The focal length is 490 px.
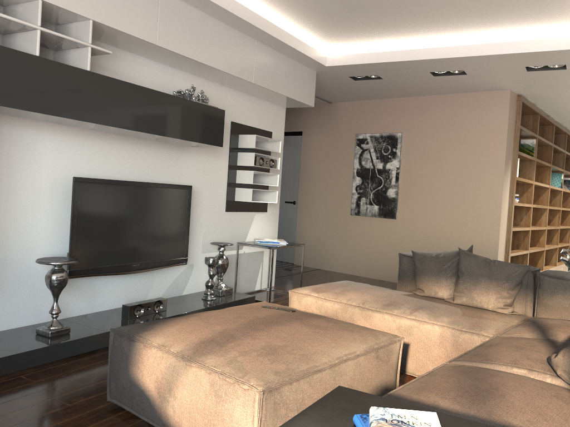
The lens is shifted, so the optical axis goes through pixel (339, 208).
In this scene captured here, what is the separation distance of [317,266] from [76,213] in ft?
14.5

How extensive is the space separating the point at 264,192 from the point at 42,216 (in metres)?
2.43

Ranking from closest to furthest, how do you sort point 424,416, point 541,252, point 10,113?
point 424,416
point 10,113
point 541,252

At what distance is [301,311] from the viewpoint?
2887 millimetres

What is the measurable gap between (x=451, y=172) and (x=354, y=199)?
1484mm

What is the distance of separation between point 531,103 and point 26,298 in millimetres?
5864

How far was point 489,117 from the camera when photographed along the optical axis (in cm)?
590

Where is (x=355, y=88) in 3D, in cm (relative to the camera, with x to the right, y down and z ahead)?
(21, -154, 624)

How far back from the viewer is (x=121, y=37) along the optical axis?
3398 millimetres

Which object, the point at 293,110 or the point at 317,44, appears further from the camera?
the point at 293,110

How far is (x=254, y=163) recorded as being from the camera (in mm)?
4891

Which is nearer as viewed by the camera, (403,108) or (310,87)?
(310,87)

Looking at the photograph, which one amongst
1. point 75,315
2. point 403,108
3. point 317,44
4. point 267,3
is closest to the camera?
point 75,315

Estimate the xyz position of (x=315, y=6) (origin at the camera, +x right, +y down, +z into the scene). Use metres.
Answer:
(-0.20, -1.71, 4.13)

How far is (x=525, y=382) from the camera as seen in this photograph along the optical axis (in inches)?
72.8

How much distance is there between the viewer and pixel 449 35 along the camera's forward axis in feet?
15.2

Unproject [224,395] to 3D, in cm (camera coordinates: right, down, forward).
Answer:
(-44, 71, 186)

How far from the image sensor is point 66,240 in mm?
3420

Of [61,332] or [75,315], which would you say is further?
[75,315]

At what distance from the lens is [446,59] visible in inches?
186

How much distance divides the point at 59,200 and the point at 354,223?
426 cm

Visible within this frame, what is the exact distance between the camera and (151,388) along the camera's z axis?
2119 millimetres

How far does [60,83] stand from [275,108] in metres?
2.82
